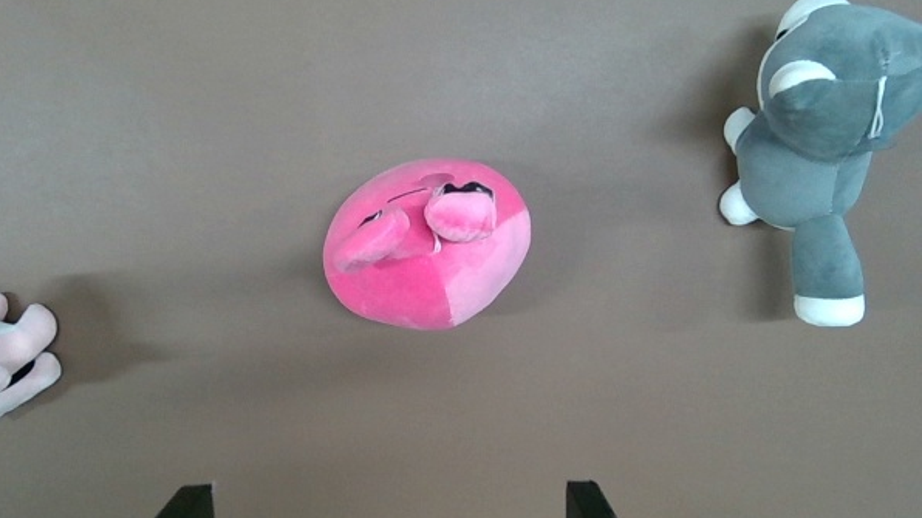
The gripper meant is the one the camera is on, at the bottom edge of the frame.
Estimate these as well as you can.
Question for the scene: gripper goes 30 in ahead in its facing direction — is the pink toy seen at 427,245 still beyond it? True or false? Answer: False
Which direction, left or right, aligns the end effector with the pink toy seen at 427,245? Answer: Right
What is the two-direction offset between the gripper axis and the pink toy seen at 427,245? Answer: 0.4 in to the right; 1.9 in up
